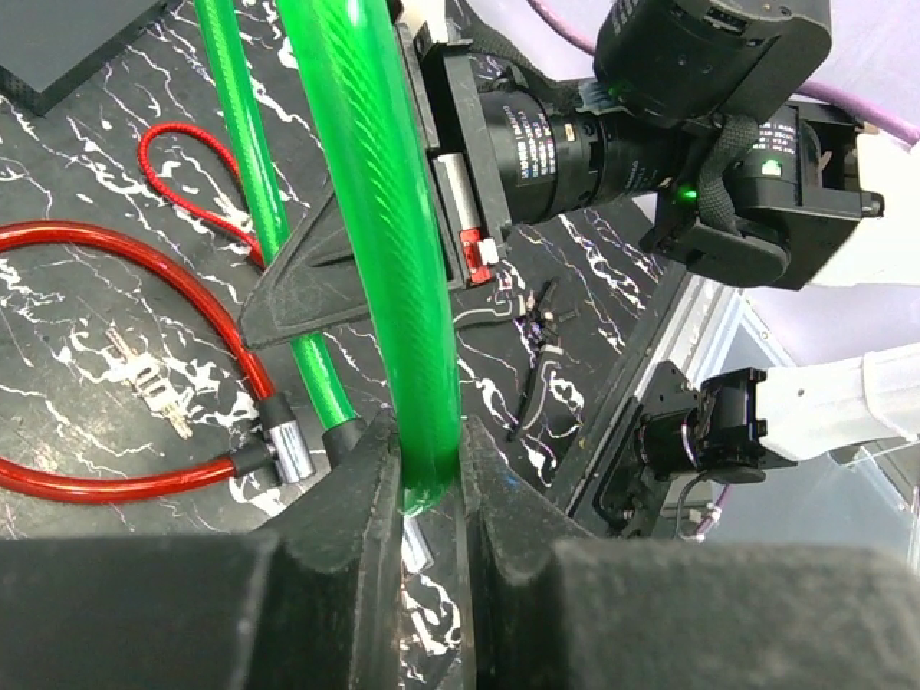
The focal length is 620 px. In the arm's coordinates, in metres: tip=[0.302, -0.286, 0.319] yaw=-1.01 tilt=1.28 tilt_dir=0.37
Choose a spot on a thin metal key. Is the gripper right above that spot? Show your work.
Thin metal key: at (144, 374)
Going straight down, the gripper lands at: (182, 517)
Offset right in the picture ≈ -0.035 m
Offset up in the picture ≈ 0.087 m
Picture right, in the arm's axes = (cos(yaw), sin(yaw)) = (cos(-1.01), sin(-1.01)) = (0.532, -0.847)
Picture up, in the arm's axes = (-sin(yaw), cos(yaw)) = (0.847, 0.532)
Move = offset right × picture right + offset up × picture up = -0.035 × (0.532, -0.847) + 0.087 × (0.847, 0.532) = (0.055, 0.076) m
Target = tip + move = (0.302, -0.286) + (0.055, 0.076) = (0.357, -0.210) m
Length of the move = √(0.055² + 0.076²) = 0.094 m
Lined up (within 0.02 m)? 0.094 ≥ 0.02, so no
